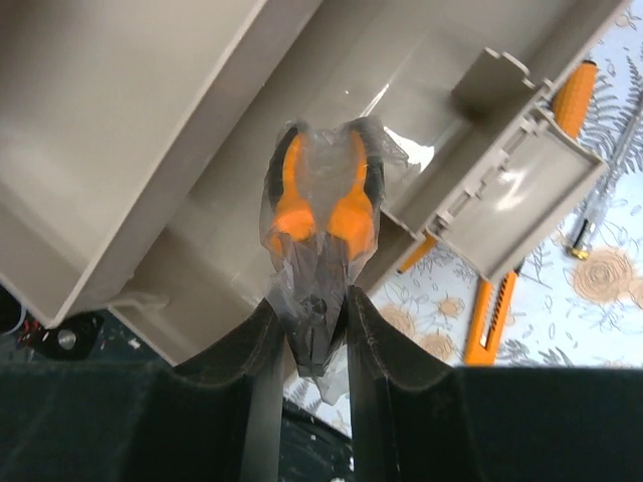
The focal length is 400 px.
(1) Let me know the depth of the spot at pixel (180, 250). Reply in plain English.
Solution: The camera is 0.354 m from the spot at pixel (180, 250).
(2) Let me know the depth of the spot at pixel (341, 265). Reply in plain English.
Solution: The camera is 0.145 m from the spot at pixel (341, 265).
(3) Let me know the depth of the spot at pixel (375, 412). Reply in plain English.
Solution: The camera is 0.070 m from the spot at pixel (375, 412).
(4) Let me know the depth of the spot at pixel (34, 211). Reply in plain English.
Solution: The camera is 0.217 m from the spot at pixel (34, 211).
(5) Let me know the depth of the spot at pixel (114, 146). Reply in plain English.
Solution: The camera is 0.203 m from the spot at pixel (114, 146).
